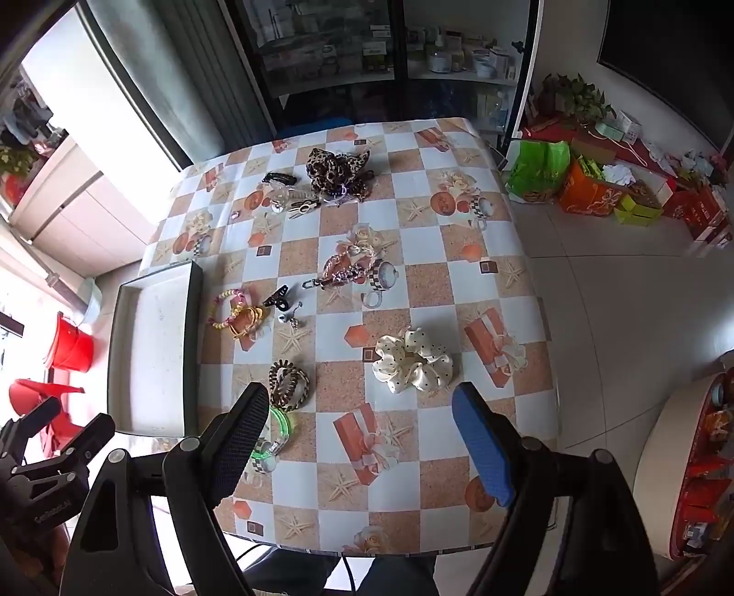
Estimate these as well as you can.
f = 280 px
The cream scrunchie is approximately 6.8 centimeters in width.
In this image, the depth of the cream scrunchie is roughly 32.4 centimeters.
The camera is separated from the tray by 38.5 centimeters.
